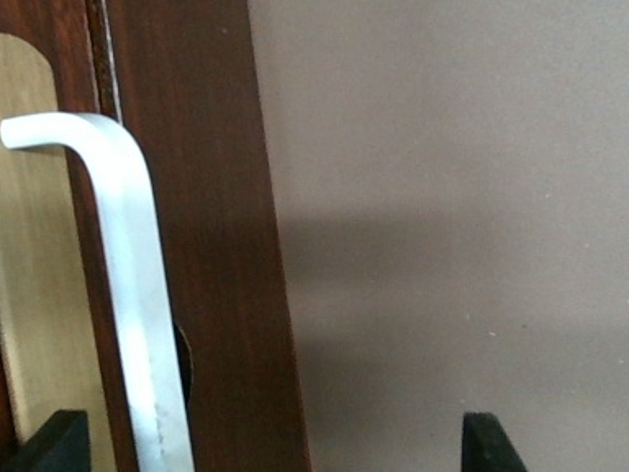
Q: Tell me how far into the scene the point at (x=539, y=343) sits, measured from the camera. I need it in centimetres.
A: about 27 centimetres
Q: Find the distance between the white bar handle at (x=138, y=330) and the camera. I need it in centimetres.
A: about 15 centimetres
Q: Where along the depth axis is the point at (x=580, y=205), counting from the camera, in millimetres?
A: about 252 millimetres
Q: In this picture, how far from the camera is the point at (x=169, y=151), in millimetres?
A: about 217 millimetres
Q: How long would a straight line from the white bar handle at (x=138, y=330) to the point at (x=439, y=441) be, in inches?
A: about 7 inches
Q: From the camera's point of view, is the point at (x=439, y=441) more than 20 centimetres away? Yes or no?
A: yes
